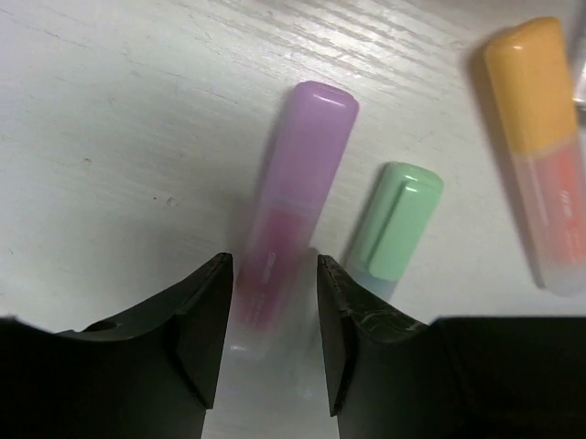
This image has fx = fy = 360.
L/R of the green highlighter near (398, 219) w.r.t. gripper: Right.
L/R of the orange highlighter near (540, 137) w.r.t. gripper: Right.
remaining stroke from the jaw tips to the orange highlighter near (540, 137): 1 in.
